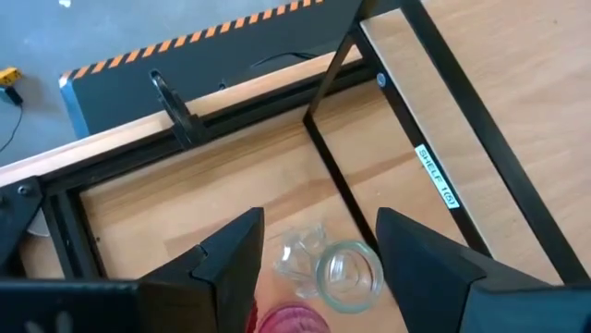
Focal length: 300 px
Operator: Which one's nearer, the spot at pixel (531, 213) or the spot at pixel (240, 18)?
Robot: The spot at pixel (531, 213).
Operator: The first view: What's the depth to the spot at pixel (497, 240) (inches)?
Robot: 5.8 inches.
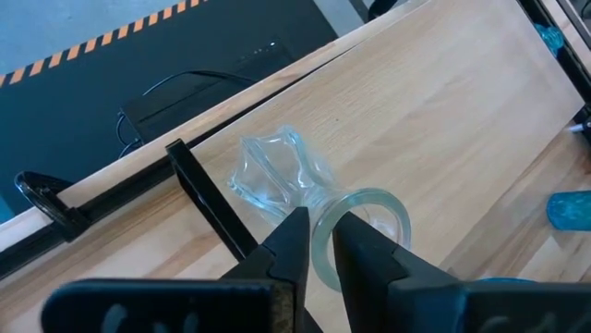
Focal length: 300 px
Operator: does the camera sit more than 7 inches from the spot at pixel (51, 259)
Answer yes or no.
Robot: Yes.
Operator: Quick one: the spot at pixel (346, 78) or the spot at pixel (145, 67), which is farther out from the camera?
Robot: The spot at pixel (145, 67).
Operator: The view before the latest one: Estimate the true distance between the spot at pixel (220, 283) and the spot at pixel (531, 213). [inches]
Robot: 4.8 inches.
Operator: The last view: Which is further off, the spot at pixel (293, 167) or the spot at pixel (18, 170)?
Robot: The spot at pixel (18, 170).
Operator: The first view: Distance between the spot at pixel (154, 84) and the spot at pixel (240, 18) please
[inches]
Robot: 47.2 inches.
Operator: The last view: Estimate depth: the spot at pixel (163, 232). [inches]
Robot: 13.0 inches.
